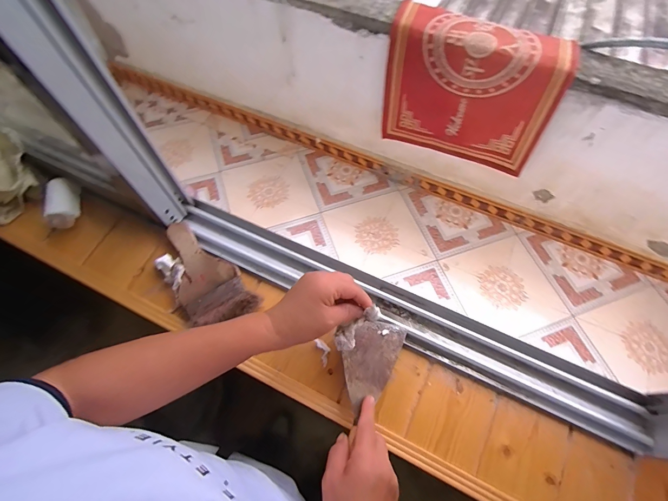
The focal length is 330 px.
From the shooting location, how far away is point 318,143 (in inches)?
67.81

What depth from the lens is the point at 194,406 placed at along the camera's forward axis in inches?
37.44

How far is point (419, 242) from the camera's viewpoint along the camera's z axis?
1.539m

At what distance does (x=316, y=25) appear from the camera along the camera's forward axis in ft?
4.064

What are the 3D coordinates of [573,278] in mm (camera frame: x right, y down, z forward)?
(1032, 120, 1442)

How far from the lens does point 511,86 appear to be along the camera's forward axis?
1059 millimetres

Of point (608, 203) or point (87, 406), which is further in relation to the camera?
point (608, 203)

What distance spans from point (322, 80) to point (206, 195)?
0.795 metres

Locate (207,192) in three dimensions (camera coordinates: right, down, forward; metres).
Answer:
(-0.645, -0.297, 1.707)

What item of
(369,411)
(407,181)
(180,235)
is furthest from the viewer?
(407,181)

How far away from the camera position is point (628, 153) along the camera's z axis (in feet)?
3.650

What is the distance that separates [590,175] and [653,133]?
22.4 centimetres

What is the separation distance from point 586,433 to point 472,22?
1.200 meters

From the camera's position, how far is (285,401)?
3.843ft

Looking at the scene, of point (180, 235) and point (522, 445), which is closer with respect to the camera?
point (522, 445)

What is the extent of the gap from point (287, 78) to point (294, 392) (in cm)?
147.5

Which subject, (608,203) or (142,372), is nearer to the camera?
(142,372)

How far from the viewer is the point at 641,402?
428 millimetres

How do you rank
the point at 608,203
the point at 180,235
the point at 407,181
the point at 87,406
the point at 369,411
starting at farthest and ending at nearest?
the point at 407,181, the point at 608,203, the point at 180,235, the point at 369,411, the point at 87,406

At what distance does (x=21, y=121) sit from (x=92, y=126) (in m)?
0.390

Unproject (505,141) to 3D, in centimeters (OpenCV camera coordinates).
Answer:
(62.6, -39.9, 122.2)

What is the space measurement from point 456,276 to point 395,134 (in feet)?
2.184

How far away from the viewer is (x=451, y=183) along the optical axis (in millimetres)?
1559
